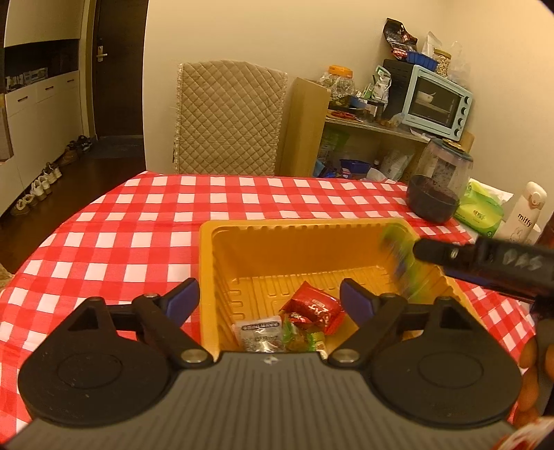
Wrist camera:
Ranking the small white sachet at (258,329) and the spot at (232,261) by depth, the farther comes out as the spot at (232,261).
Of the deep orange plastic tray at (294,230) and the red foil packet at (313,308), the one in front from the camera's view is the red foil packet.
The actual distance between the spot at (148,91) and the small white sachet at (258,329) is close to 1225 millimeters.
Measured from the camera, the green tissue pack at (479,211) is 474 millimeters away.
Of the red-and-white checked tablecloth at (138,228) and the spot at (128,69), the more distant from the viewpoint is the spot at (128,69).
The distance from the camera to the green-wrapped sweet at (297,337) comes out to 217 millimeters.
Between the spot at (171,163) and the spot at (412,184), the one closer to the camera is the spot at (412,184).
